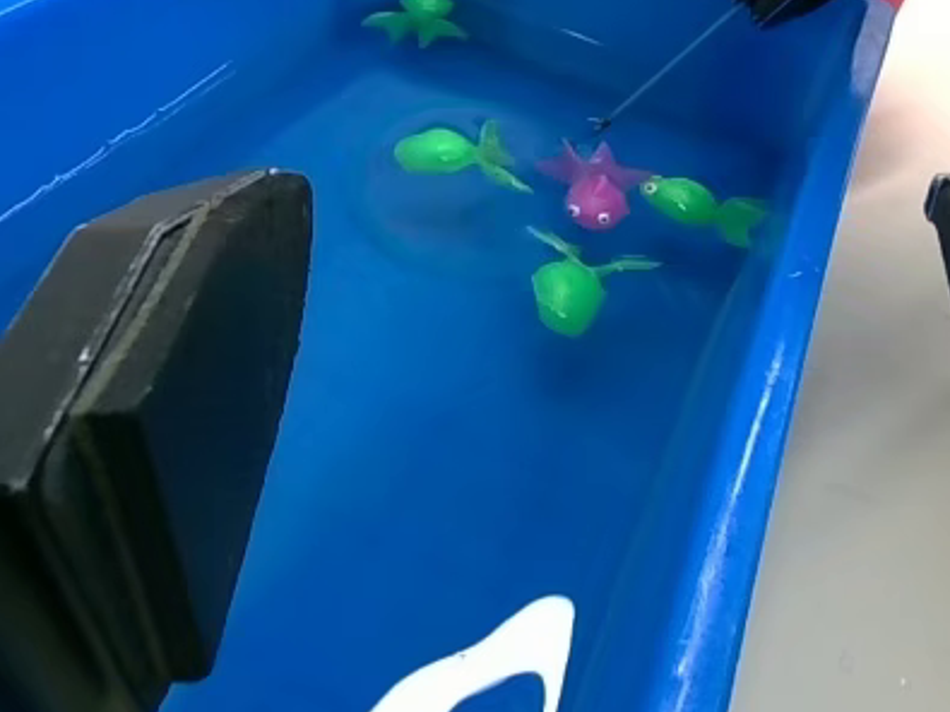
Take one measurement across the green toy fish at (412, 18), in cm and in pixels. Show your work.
True size ≈ 3.1 cm
Edge pixels: (369, 27), (449, 11)
Size in pixels = √((449 - 369)² + (27 - 11)²) = 82 px
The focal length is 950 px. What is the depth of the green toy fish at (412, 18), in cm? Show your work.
Distance from the camera = focal length · true size / size in pixels = 950 · 3.1 / 82 = 35.9 cm
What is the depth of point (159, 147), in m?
0.265
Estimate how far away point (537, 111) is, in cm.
33.3
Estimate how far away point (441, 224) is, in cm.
27.8
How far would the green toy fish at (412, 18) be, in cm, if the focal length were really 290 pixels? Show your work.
Distance from the camera = focal length · true size / size in pixels = 290 · 3.1 / 82 = 11.0 cm
